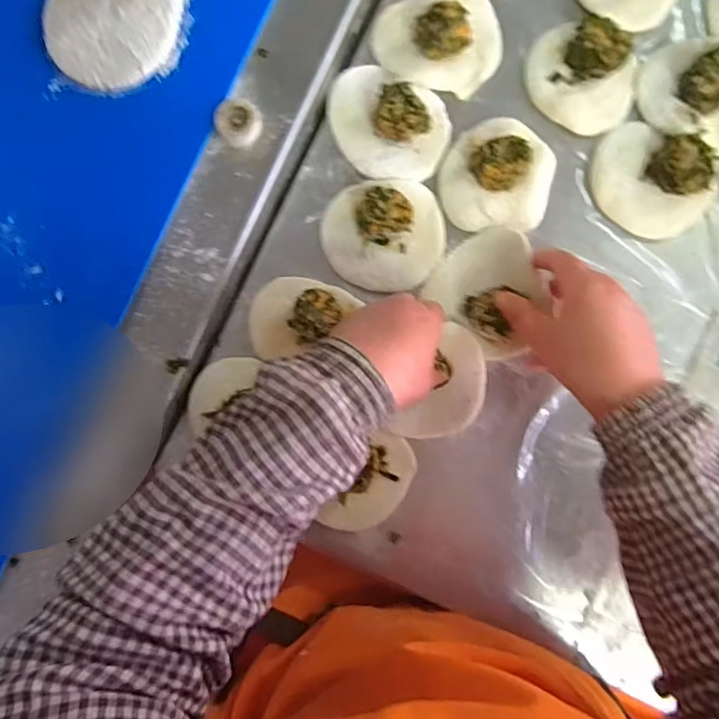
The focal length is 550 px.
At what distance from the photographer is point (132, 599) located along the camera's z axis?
0.251 m

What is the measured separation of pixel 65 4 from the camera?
1.293 ft

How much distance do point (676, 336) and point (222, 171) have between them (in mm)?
383

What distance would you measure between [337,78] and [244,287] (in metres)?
0.184

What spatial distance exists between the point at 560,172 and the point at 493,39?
0.120 metres

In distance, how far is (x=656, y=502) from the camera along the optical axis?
317mm

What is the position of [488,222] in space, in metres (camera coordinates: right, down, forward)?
(0.104, -0.109, 0.441)

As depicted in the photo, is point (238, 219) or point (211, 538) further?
point (238, 219)

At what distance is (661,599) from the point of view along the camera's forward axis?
32.0 centimetres

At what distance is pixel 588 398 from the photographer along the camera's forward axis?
347 millimetres

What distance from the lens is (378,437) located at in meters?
0.429

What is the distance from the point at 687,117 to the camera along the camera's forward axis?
1.451 feet

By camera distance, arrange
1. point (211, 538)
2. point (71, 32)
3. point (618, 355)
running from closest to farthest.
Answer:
point (211, 538) < point (618, 355) < point (71, 32)

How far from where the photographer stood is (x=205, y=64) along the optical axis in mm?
409

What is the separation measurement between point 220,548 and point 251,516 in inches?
0.82

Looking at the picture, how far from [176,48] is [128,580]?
0.358 meters

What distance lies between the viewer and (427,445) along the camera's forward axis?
0.439 meters

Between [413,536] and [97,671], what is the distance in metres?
0.250

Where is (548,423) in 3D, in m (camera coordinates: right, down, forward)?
(0.152, 0.051, 0.442)

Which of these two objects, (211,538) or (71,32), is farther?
(71,32)

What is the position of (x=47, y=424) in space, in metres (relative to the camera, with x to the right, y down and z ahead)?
(-0.232, 0.049, 0.409)

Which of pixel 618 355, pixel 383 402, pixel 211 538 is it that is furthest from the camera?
pixel 618 355

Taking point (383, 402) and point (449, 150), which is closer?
point (383, 402)
